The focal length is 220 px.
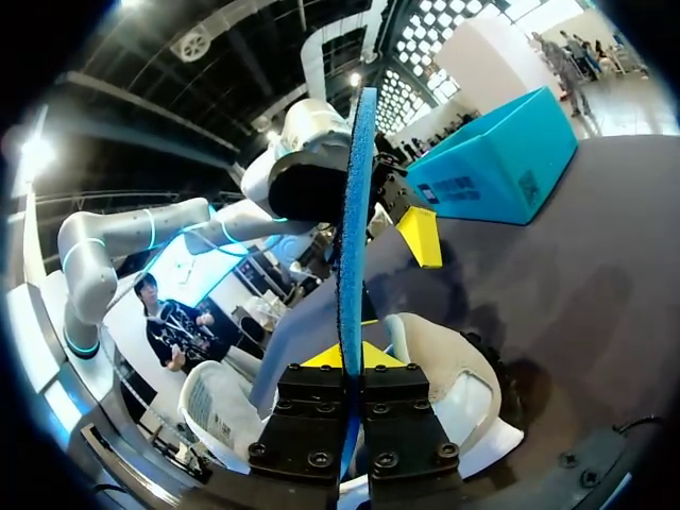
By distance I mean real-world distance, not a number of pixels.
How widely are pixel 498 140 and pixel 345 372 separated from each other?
0.308 metres

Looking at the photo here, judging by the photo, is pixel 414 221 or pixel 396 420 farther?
pixel 414 221

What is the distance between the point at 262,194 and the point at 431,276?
11.88 inches

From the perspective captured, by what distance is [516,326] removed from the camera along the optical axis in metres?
0.163

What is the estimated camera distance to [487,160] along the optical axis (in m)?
0.241

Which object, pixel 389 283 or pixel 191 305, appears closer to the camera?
pixel 389 283

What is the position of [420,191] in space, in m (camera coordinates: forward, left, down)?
(0.517, -0.160, -0.171)

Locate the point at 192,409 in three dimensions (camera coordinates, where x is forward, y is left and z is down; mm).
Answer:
(77, 89, 81)

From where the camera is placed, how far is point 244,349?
257.7cm

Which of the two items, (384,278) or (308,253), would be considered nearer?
(384,278)

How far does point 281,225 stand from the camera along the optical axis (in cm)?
42.1

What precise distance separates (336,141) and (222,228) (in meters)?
0.385

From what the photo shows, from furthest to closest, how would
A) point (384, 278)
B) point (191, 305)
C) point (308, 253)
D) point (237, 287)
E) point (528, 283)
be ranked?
point (237, 287) → point (308, 253) → point (191, 305) → point (384, 278) → point (528, 283)

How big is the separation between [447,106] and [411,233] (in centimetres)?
723.4

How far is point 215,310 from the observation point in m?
2.558

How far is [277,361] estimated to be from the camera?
513mm

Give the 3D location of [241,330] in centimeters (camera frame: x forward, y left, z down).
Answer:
(279.2, 161.4, 99.0)

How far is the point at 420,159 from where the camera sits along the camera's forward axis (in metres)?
0.555

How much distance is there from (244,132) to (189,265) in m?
5.348

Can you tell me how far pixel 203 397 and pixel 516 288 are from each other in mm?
292

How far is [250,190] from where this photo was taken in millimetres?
323

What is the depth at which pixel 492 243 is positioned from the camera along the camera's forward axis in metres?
0.288

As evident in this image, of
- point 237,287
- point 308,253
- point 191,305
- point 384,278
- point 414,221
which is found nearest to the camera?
point 414,221
